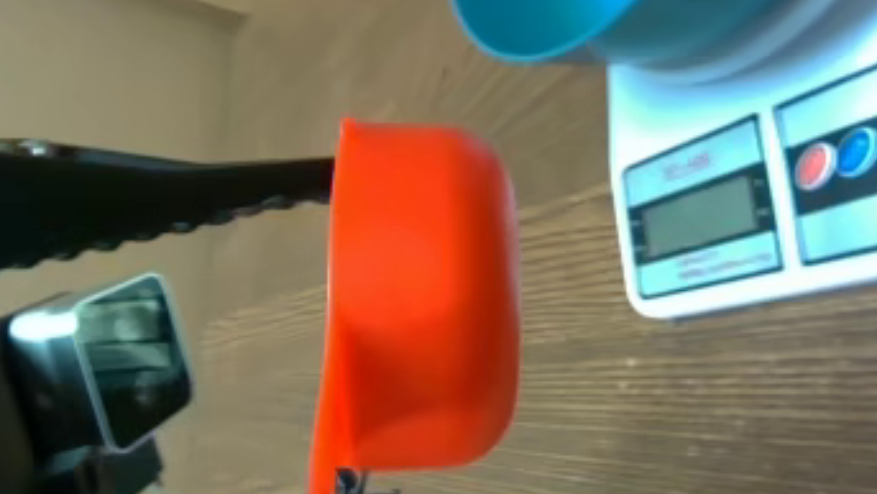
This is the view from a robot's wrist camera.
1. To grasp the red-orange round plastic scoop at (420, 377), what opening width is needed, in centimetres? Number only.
2.7
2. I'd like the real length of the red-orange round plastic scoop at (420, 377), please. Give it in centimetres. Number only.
4.9
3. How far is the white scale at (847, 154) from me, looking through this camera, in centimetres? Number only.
25.7
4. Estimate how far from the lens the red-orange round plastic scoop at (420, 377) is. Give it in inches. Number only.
4.4
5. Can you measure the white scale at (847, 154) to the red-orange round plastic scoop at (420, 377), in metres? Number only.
0.211
